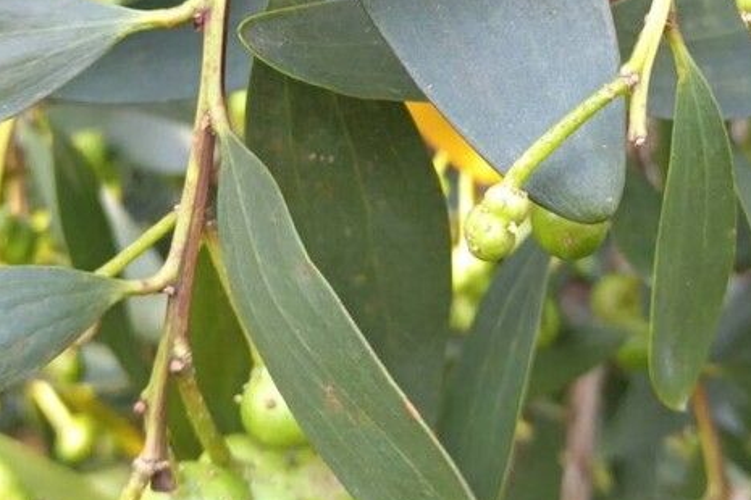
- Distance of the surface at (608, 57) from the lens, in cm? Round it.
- Seen from the camera, the surface at (608, 57) lies at a depth of 21 centimeters.
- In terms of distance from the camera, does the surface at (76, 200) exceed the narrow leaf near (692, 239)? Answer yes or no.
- yes
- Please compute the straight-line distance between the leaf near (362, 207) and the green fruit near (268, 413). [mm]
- The 3D distance between the leaf near (362, 207) and the green fruit near (268, 413) comes to 28 millimeters.
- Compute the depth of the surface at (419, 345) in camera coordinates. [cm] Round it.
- The surface at (419, 345) appears at a camera distance of 26 centimeters.
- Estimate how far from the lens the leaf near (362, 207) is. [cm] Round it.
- The leaf near (362, 207) is at a depth of 26 centimeters.
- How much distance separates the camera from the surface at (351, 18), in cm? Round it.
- From the lens, the surface at (351, 18) is about 24 centimeters away.
